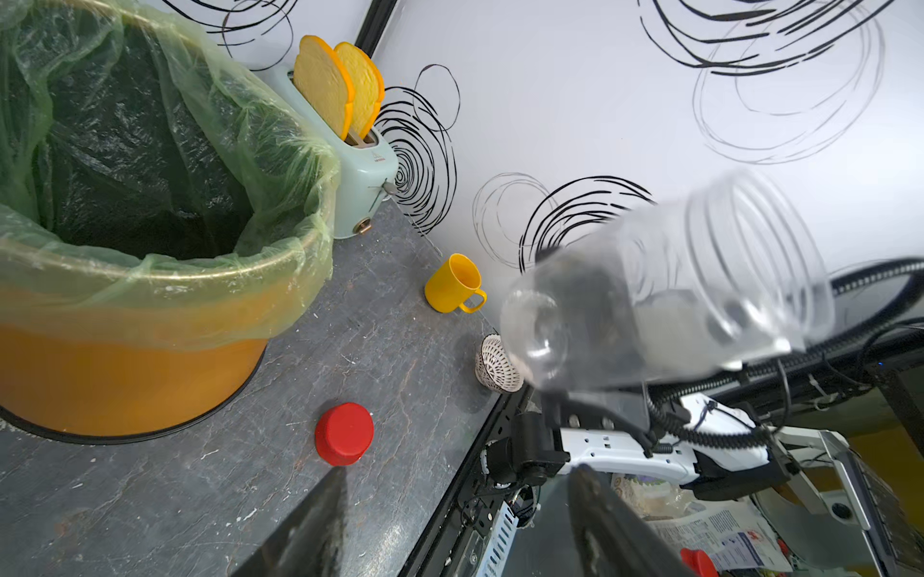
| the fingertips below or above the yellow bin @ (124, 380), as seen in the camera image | Below. |
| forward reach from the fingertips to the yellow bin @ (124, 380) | 11.9 cm. |
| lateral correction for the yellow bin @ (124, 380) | Left. |
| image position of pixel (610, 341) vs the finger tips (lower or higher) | Higher. |
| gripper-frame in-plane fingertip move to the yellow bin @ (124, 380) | Left: 24.1 cm, down: 7.0 cm. |
